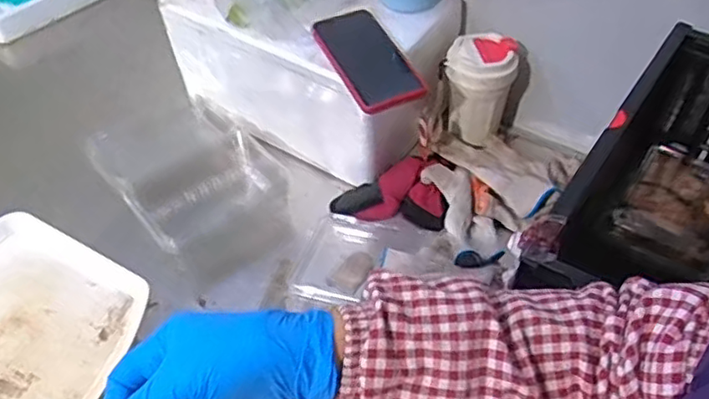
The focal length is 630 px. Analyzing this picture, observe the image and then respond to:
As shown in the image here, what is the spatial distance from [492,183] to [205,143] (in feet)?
1.389

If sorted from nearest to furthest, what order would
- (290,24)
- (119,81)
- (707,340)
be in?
(707,340)
(290,24)
(119,81)

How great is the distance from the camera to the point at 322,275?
2.501 ft

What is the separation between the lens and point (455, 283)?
1.253 ft

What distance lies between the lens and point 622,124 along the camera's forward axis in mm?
586

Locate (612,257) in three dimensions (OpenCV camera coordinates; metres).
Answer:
(0.280, 0.063, 0.673)

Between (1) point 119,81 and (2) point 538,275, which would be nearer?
(2) point 538,275

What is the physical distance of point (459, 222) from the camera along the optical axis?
77.2 centimetres

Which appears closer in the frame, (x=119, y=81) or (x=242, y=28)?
(x=242, y=28)

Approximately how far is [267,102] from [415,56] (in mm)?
210

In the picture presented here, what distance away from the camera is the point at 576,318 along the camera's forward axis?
1.228ft

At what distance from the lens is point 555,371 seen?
36.3cm

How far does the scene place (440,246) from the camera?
0.757 meters

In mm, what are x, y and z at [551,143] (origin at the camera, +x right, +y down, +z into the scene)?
(285, -81, 908)

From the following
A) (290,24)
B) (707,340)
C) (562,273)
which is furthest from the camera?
(290,24)

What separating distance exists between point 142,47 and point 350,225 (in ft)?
1.765

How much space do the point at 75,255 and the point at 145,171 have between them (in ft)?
1.121

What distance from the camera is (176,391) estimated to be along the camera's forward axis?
0.347 meters

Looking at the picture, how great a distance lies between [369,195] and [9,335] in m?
0.434

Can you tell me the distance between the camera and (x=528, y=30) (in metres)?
0.890

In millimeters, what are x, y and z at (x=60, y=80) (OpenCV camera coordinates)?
(-502, -203, 1123)

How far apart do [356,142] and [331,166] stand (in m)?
0.083
